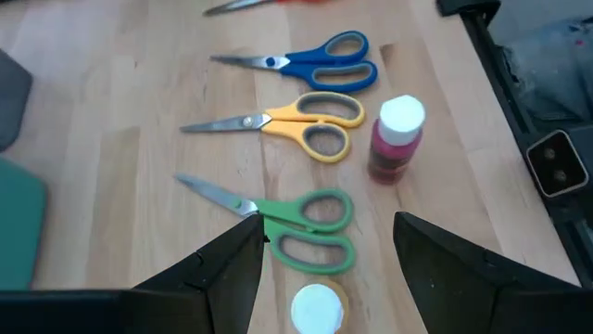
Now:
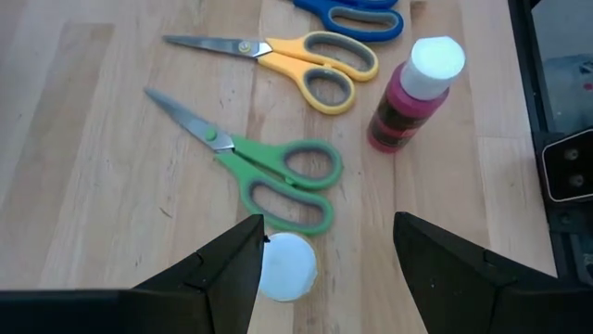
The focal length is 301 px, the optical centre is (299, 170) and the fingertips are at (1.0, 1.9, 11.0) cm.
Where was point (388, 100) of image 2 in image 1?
[374, 149]
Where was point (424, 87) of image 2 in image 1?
[399, 137]
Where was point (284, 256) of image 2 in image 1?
[313, 305]
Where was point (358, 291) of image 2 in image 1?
[391, 315]
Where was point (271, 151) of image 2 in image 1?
[289, 206]
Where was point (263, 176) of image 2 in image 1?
[287, 230]
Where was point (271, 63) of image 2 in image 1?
[273, 130]
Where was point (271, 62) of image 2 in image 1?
[273, 129]
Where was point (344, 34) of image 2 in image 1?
[328, 91]
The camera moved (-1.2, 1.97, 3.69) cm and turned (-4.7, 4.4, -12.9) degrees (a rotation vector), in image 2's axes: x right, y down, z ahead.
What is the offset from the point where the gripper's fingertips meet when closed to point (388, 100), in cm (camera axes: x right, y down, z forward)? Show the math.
Match in image 1: (374, 149)
Lens distortion: small
Without the rotation = (374, 149) rotated by (4.7, -4.4, 12.9) degrees = (356, 139)
Disparity in y = 139 − 100 = 39 px
Pixels from centre = 139 − 170 = -31 px
Depth = (focal length × move down − pixels from centre × move ahead) ÷ disparity = (301 × 1.97 − (-31) × 3.69) ÷ 39 = (592.97 − (-114.39)) ÷ 39 = 707.36 ÷ 39 = 18.1 cm
Right of the camera = (x − centre x) × depth ÷ focal length = (388 − 299) × 18.1 ÷ 301 = 5.4 cm
Down from the camera = (y − centre y) × depth ÷ focal length = (100 − 170) × 18.1 ÷ 301 = -4.2 cm
From the fingertips = (right, down, depth) − fingertips = (5.4, -4.2, 18.1) − (1.0, 1.9, 11.0) = (4.4, -6.1, 7.1) cm
Between the fingers? no
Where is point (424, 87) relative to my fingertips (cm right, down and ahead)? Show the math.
Match in image 1: (399, 137)
Lens distortion: small
Without the rotation = (399, 137) rotated by (4.7, -4.4, 12.9) degrees = (382, 133)
Disparity in y = 133 − 87 = 46 px
Pixels from centre = 133 − 170 = -37 px
Depth = (focal length × move down − pixels from centre × move ahead) ÷ disparity = (301 × 1.97 − (-37) × 3.69) ÷ 46 = (592.97 − (-136.53)) ÷ 46 = 729.5 ÷ 46 = 15.9 cm
Right of the camera = (x − centre x) × depth ÷ focal length = (424 − 299) × 15.9 ÷ 301 = 6.6 cm
Down from the camera = (y − centre y) × depth ÷ focal length = (87 − 170) × 15.9 ÷ 301 = -4.4 cm
From the fingertips = (right, down, depth) − fingertips = (6.6, -4.4, 15.9) − (1.0, 1.9, 11.0) = (5.6, -6.3, 4.9) cm
Between the fingers? no
